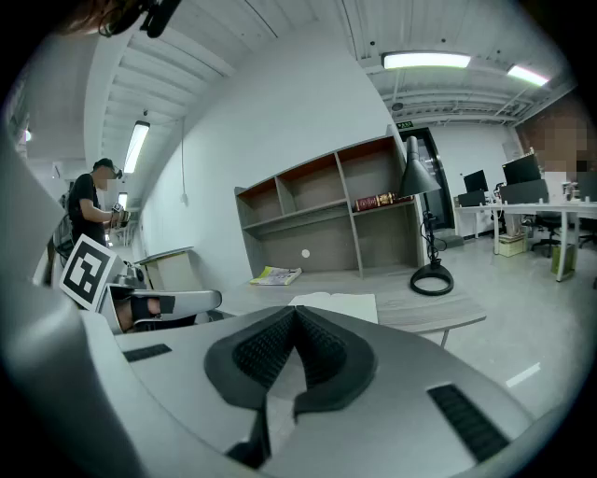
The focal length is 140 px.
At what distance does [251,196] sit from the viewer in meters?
0.91

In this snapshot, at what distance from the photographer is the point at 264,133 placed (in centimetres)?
84.6

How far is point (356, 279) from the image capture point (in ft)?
1.89

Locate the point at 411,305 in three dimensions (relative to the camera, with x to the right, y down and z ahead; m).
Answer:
(0.310, 0.187, 0.303)

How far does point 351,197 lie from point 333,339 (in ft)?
2.29

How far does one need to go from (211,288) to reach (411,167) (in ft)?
5.98

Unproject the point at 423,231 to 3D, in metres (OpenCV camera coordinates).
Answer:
(0.486, -0.021, 0.442)

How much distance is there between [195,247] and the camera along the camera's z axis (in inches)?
54.82

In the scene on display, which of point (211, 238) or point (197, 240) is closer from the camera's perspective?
point (211, 238)

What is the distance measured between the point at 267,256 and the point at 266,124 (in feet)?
3.05

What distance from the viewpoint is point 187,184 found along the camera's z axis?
135.0cm

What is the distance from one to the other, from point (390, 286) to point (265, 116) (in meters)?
1.25

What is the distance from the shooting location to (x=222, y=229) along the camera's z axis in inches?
44.69

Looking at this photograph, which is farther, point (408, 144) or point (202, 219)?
point (202, 219)

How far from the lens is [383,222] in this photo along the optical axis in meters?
0.62

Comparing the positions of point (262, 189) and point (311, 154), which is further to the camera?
point (262, 189)

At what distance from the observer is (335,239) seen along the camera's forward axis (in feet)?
2.42

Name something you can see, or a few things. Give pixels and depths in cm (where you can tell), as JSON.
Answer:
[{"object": "person", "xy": [91, 211]}, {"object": "notebook", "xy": [341, 304], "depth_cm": 41.2}]
